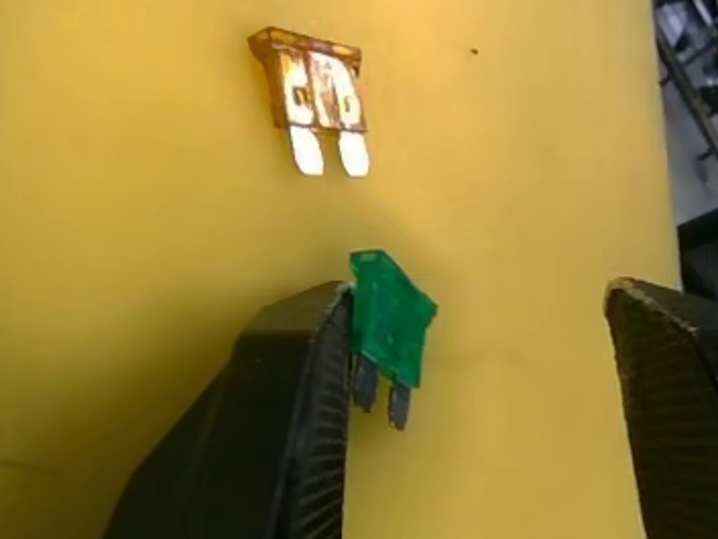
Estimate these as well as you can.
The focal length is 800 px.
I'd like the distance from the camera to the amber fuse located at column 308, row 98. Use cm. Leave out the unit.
10.5
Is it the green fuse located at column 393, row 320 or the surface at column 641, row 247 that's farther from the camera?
surface at column 641, row 247
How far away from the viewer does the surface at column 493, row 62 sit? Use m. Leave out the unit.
0.150
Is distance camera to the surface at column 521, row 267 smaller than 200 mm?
yes
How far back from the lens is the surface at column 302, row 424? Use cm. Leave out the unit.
6.4
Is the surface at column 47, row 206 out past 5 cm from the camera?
yes
